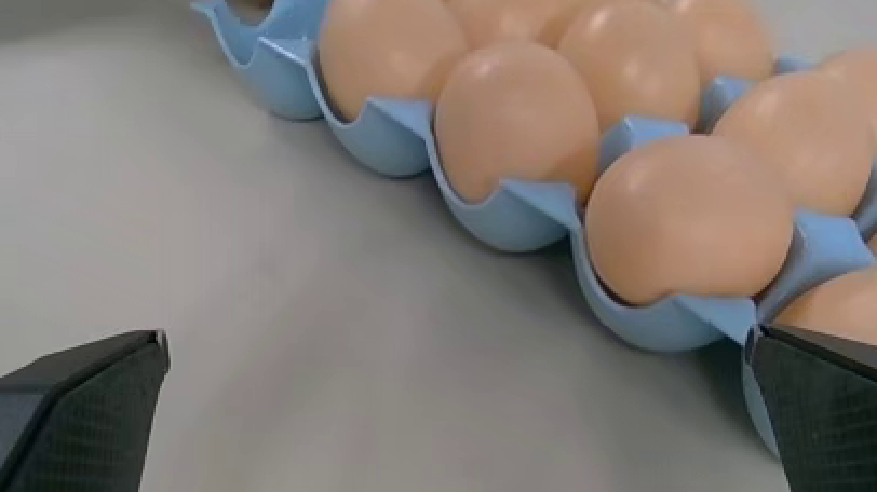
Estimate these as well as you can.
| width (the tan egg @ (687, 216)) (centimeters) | 4.6 |
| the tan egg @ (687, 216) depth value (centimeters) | 18.1 |
